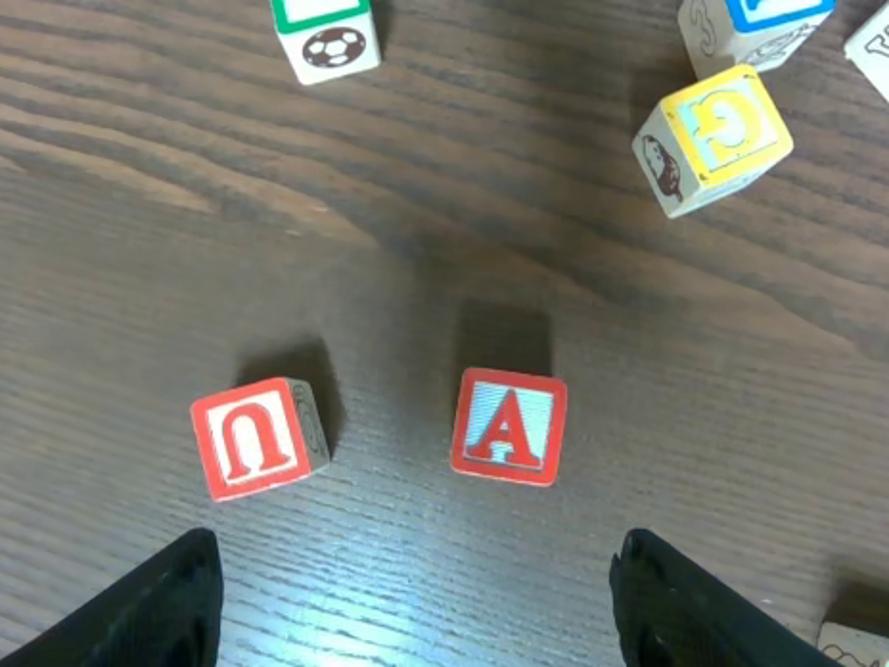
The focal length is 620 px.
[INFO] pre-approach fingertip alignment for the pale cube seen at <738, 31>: 9.7 centimeters right / 7.5 centimeters up
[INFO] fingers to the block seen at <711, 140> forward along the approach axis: 11.7 centimeters
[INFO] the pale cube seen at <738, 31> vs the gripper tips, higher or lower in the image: higher
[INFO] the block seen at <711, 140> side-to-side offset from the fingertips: 8.7 centimeters right
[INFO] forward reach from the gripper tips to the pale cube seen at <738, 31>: 13.5 centimeters
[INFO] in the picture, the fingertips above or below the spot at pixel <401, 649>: above
